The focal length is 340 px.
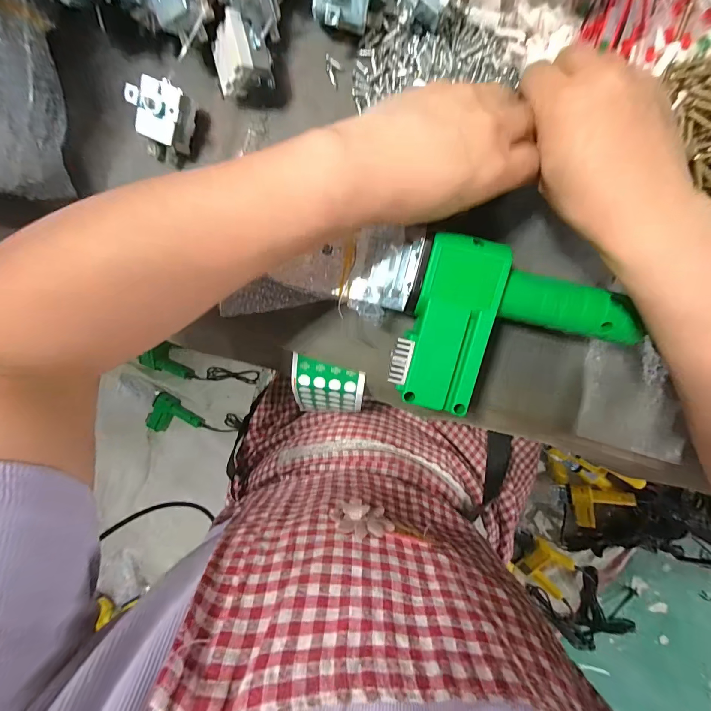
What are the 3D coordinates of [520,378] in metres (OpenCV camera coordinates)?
(0.134, 0.019, 0.273)

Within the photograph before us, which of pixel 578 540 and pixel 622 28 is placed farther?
pixel 578 540

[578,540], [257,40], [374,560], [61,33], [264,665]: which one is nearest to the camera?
[264,665]

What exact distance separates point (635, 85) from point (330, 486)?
11.68 inches

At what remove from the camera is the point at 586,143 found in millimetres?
176

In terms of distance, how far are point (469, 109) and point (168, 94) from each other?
0.195 meters

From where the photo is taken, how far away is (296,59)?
0.244 metres

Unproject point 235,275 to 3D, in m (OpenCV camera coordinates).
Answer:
(-0.065, -0.043, 0.182)

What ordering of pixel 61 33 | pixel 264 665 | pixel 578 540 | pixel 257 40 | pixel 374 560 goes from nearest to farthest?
1. pixel 264 665
2. pixel 374 560
3. pixel 257 40
4. pixel 61 33
5. pixel 578 540

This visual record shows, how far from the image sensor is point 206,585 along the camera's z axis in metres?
0.152

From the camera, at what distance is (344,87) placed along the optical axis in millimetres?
242

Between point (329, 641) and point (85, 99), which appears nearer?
point (329, 641)

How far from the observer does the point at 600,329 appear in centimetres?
22.0

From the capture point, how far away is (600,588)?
3.607 ft

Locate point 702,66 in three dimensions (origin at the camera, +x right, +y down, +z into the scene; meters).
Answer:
(0.231, -0.193, 0.223)

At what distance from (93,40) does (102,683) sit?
37.9cm

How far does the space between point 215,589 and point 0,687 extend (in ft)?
0.221

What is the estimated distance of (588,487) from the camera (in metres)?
0.959

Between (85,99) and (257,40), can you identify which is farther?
(85,99)

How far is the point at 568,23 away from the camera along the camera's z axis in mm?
223

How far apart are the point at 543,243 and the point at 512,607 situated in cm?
23.4

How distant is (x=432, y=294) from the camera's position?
0.215 meters

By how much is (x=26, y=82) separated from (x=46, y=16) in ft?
0.161
